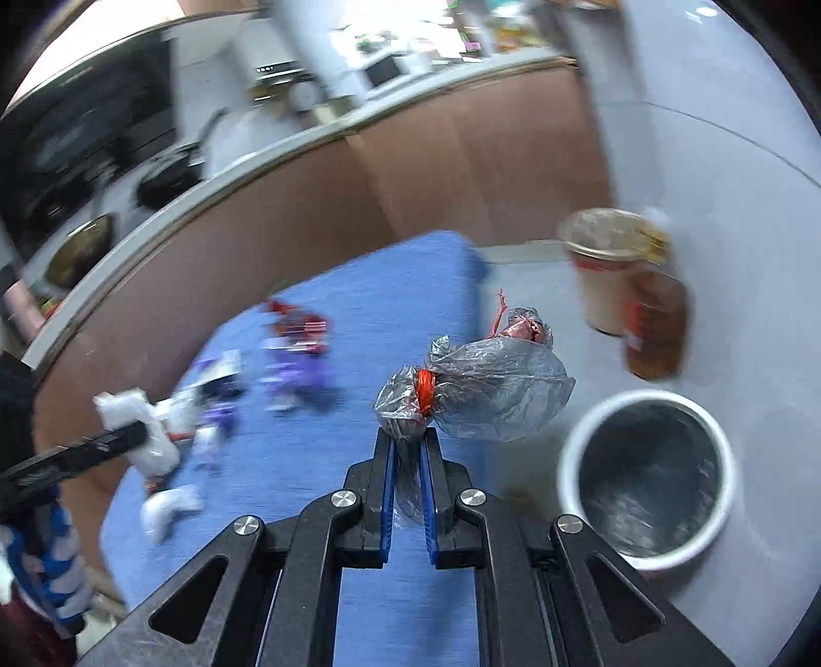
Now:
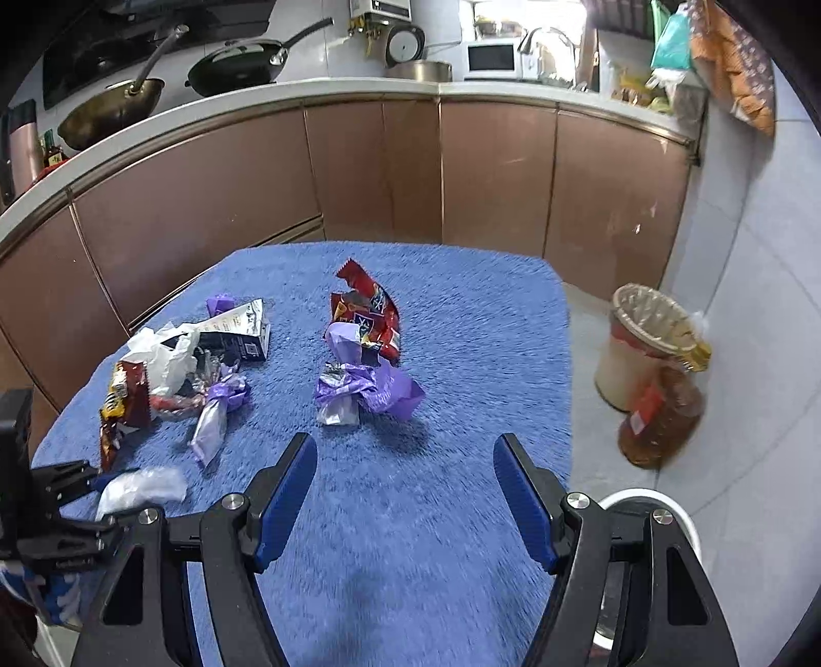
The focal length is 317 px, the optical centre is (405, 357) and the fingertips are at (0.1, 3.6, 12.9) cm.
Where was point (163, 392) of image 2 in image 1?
[182, 434]
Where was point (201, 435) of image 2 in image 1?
[206, 447]
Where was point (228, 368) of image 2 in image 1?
[221, 402]
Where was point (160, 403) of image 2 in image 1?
[177, 435]
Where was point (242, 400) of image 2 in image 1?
[232, 417]
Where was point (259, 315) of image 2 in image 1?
[236, 361]
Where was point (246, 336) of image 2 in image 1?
[227, 375]
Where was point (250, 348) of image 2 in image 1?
[234, 384]
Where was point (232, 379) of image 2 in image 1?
[221, 405]
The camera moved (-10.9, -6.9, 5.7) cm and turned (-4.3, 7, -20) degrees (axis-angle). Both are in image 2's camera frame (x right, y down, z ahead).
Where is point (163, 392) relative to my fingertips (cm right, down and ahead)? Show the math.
In image 1: (182, 434)
Lens distortion: too large to triangulate
Estimated depth ≈ 24.3 cm
Right of the camera ≈ -23.8 cm
Down from the camera ≈ 3.4 cm
Offset = (right, down, depth) - fingertips = (-23.8, 3.4, 24.3) - (0.1, 3.6, 12.9) = (-23.9, -0.2, 11.4) cm
Would closing now pinch that exact spot? no
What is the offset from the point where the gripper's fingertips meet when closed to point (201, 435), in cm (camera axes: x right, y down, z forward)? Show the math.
In image 1: (206, 447)
Lens distortion: too large to triangulate
Estimated depth ≈ 20.2 cm
Right of the camera ≈ -15.8 cm
Down from the camera ≈ 6.0 cm
Offset = (right, down, depth) - fingertips = (-15.8, 6.0, 20.2) - (0.1, 3.6, 12.9) = (-15.9, 2.4, 7.3) cm
Would closing now pinch that exact spot? no
